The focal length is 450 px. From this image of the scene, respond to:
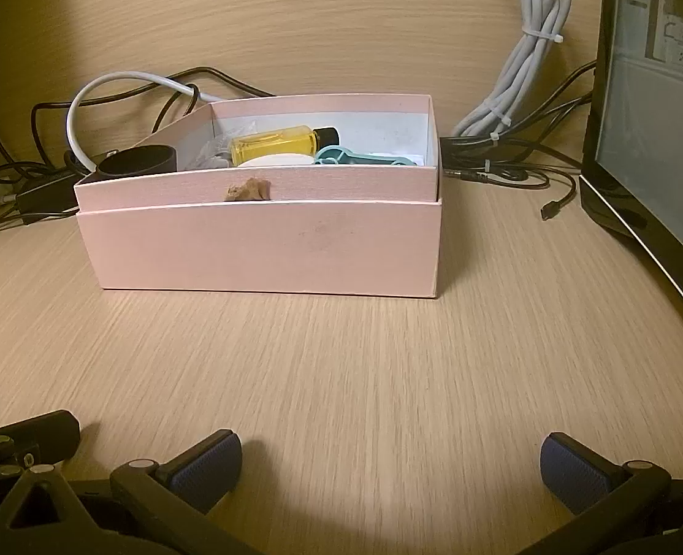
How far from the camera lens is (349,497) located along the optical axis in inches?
5.44

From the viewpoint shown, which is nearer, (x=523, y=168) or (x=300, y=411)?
(x=300, y=411)

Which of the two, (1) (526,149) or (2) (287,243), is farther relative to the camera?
(1) (526,149)

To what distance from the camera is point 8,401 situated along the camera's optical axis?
7.13 inches

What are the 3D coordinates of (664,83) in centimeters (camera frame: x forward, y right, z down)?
(19.3, 17.6, -11.7)

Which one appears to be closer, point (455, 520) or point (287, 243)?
point (455, 520)

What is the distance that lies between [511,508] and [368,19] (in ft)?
1.217

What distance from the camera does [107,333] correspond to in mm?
221

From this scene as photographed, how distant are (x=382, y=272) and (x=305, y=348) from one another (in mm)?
52

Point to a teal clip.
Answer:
[365,158]

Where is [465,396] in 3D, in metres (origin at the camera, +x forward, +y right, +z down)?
(0.171, 0.049, 0.047)

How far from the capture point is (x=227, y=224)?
21.4 centimetres

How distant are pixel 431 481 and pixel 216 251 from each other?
15.0cm

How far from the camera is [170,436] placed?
0.163 meters

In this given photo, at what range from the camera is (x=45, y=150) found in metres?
0.436

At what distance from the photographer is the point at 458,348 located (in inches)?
7.70

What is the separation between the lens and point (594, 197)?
0.291 metres

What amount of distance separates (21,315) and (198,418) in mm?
174
